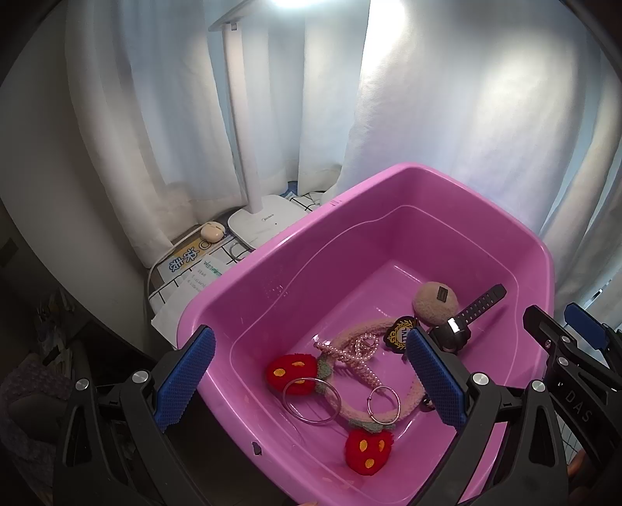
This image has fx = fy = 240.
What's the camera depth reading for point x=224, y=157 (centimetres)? I'd estimate 37.2 cm.
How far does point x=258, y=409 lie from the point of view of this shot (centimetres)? Somewhere near 15.2 cm.
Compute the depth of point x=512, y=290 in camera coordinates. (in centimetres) Estimated at 23.7 cm.
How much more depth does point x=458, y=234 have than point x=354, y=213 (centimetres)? 4.1 cm behind.
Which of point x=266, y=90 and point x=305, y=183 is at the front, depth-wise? The nearer one is point x=266, y=90.
